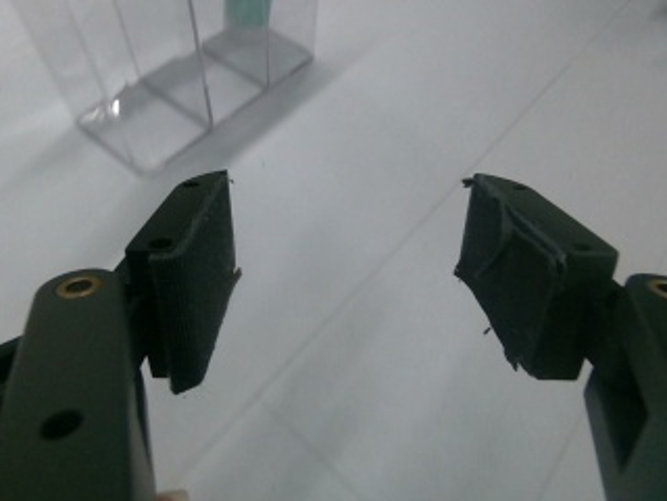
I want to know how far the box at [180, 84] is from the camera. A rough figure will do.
8 inches
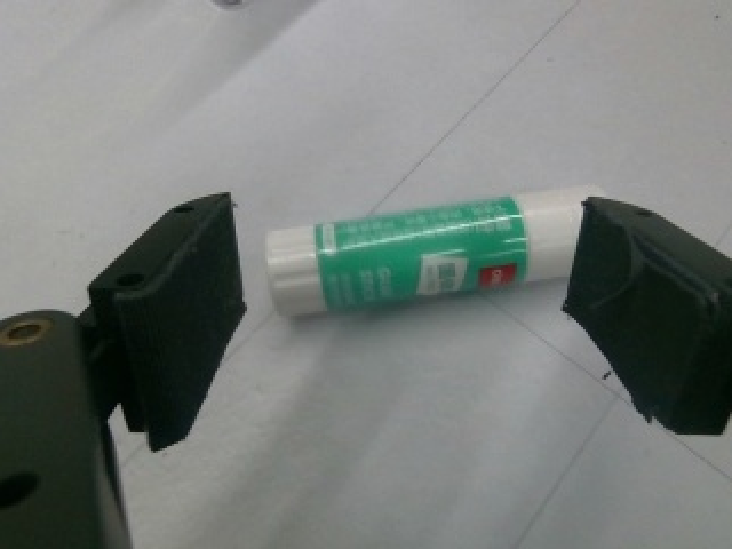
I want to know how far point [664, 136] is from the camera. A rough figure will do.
7 inches
